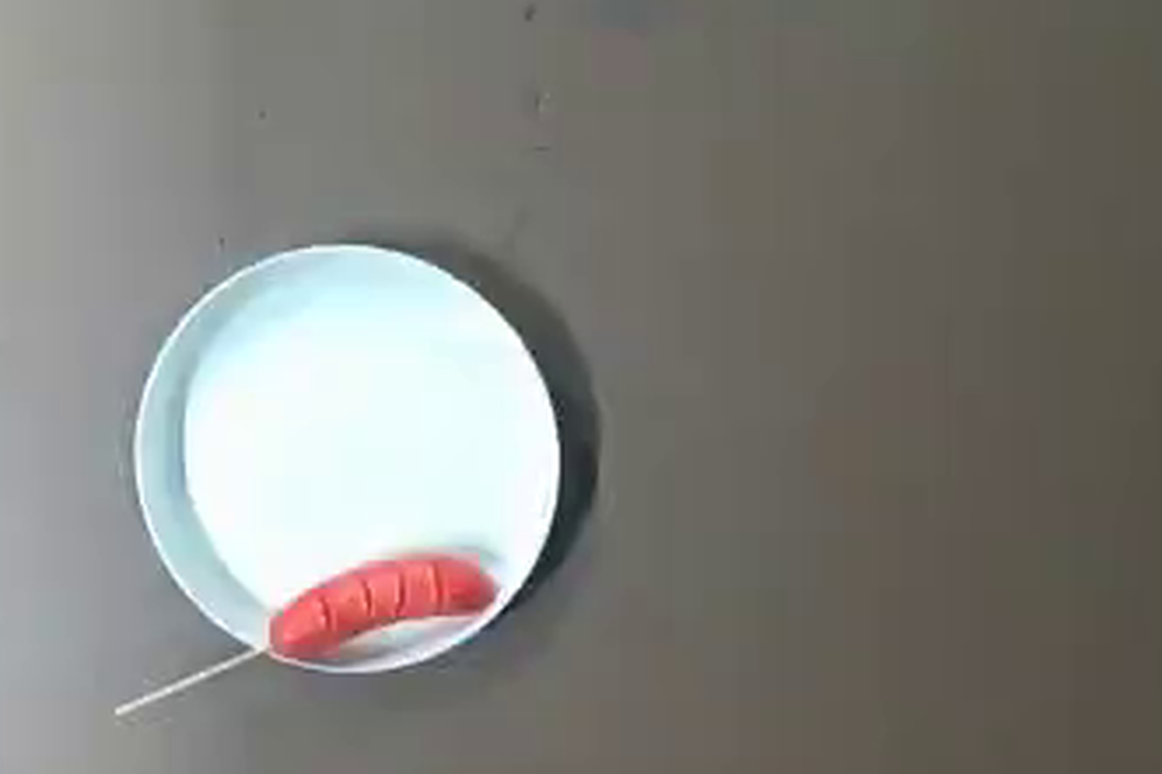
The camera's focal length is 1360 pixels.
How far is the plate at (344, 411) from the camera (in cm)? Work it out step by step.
Actual span ~ 18.6 cm
Edges: (346, 246), (346, 670)
Span in pixels = 670 - 246 = 424 px
Distance = focal length * actual span / span in pixels = 1360 * 18.6 / 424 = 59.7 cm
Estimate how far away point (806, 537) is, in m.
0.599
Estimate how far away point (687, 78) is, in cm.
57.2
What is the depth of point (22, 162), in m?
0.592
